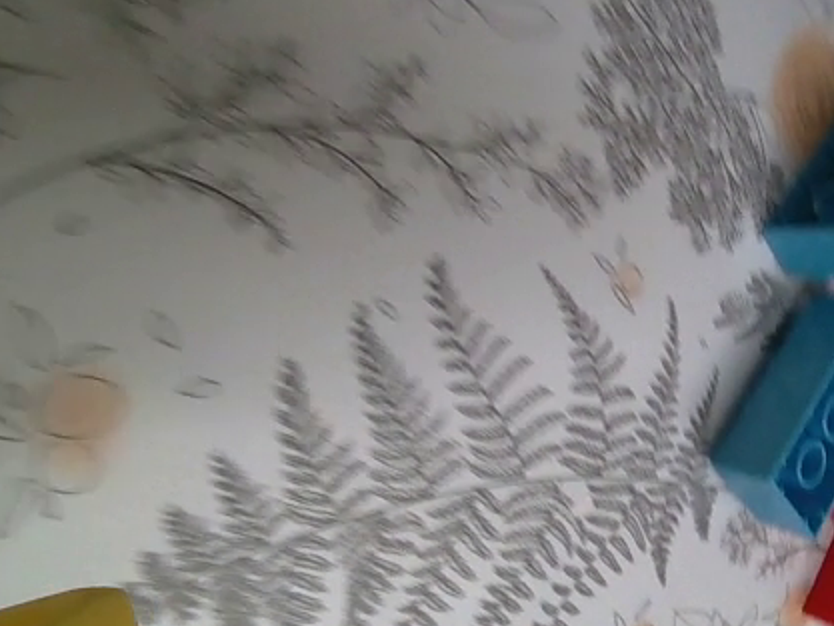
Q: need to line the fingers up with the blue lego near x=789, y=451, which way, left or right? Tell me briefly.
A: Looks like right.
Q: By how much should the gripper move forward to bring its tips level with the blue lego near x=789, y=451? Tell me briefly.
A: Close to 10.2 cm.
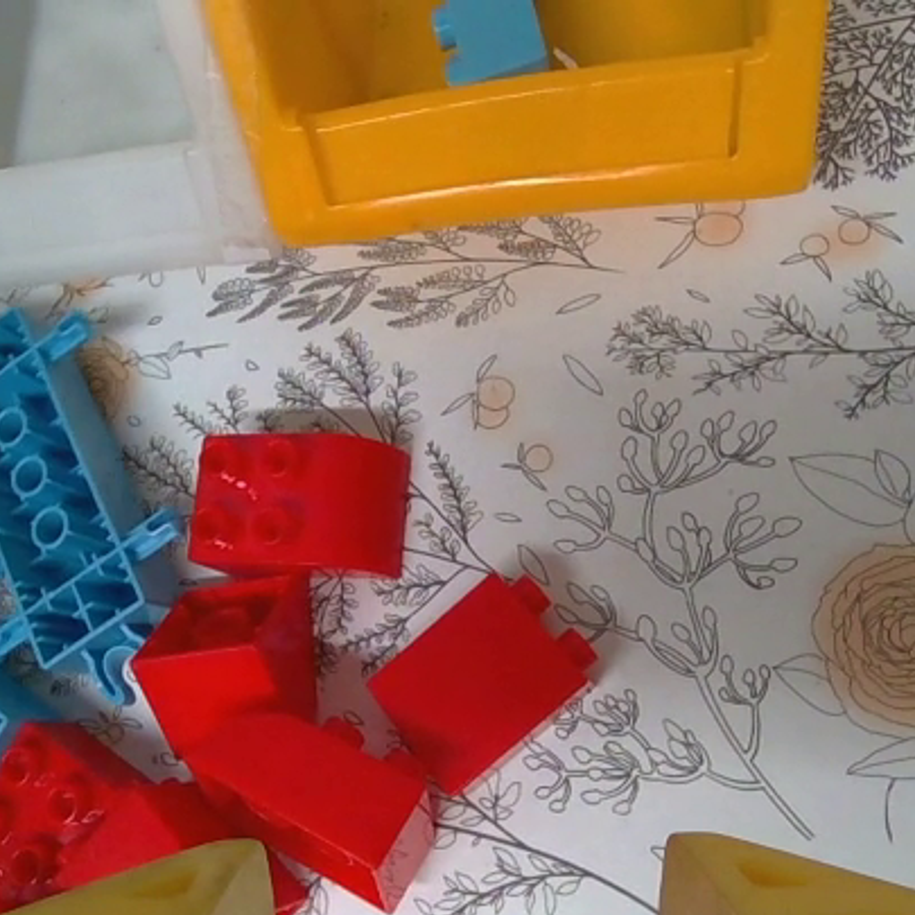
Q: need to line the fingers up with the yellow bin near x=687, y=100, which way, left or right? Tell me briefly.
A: Looks like right.
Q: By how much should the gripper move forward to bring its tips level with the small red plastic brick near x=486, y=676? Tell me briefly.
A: Close to 8.9 cm.
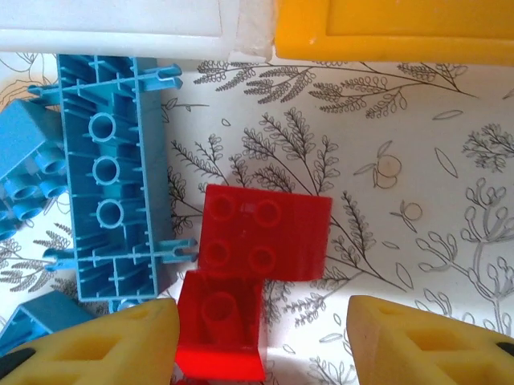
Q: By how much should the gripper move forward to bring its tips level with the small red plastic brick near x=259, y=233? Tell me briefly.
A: Close to 2.6 cm.
